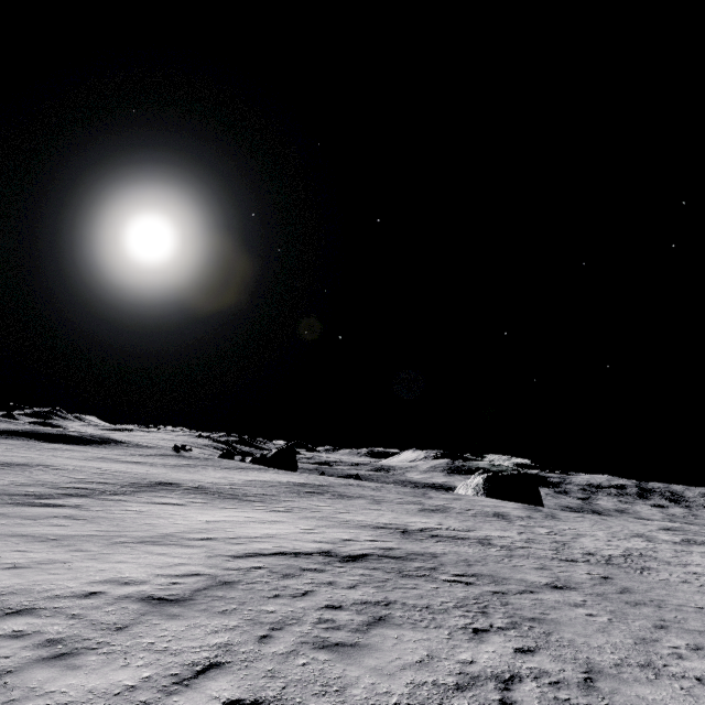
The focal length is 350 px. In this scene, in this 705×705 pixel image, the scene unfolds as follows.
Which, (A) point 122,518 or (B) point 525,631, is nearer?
(B) point 525,631

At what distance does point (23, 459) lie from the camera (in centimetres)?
3509

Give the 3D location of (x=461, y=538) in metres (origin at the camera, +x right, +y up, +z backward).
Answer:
(6.39, -10.93, -20.75)

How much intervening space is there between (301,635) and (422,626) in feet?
9.33

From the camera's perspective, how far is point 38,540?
11391mm

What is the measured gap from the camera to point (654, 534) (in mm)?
32969

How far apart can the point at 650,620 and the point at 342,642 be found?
9.71 meters

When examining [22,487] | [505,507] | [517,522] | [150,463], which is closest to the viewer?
[22,487]

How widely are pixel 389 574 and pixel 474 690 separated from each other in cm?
643

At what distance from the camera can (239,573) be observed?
33.1ft

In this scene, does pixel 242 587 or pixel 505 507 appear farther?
pixel 505 507

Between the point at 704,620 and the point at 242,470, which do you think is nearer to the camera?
the point at 704,620

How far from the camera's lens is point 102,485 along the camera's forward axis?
84.8 feet

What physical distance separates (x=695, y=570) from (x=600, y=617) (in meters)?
15.4

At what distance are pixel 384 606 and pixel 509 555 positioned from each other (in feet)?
37.5

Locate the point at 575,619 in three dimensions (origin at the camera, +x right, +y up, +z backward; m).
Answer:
(5.99, -7.18, -9.47)

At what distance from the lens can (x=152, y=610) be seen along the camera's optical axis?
7125 mm

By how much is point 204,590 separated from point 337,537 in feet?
31.1

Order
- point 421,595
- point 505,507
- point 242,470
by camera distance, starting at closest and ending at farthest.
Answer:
point 421,595
point 505,507
point 242,470

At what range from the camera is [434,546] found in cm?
1725

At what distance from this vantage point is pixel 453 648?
22.9 feet

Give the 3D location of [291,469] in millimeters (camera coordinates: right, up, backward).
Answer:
(-13615, -26126, -78500)

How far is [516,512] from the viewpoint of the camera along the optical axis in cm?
4009
